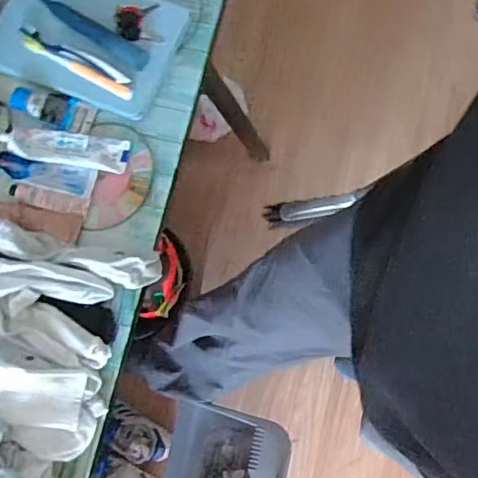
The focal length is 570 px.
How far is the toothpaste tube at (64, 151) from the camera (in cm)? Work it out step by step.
Endpoints: (0, 138), (127, 157)
Physical size ≈ 18.7 cm
Apparent size = √((127 − 0)² + (157 − 138)²) = 128 px
Distance = focal length × physical size ÷ apparent size = 570 × 18.7 ÷ 128 = 83.3 cm
